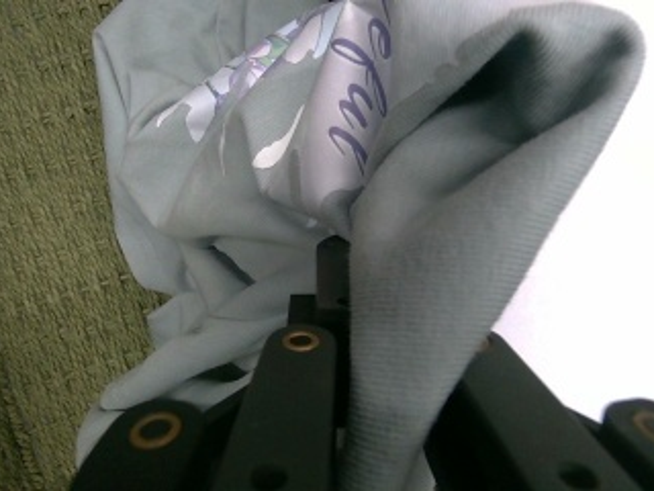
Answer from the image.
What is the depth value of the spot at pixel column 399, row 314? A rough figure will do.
From where the picture was taken, the spot at pixel column 399, row 314 is about 3 inches away.
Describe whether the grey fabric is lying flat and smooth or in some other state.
Crumpled and bunched up
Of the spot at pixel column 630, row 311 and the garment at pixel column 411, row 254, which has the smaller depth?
Of the spot at pixel column 630, row 311 and the garment at pixel column 411, row 254, the one in front from the camera's view is the garment at pixel column 411, row 254.
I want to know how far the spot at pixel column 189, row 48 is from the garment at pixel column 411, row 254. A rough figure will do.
Measured point to point, the spot at pixel column 189, row 48 and the garment at pixel column 411, row 254 are 9 inches apart.
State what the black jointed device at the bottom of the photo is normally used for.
It is a gripper, used for grasping and holding objects.
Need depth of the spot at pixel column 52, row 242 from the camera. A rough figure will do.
The estimated depth of the spot at pixel column 52, row 242 from the camera is 10 inches.
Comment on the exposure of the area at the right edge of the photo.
The right side is overexposed, appearing as a bright white area with almost no detail.
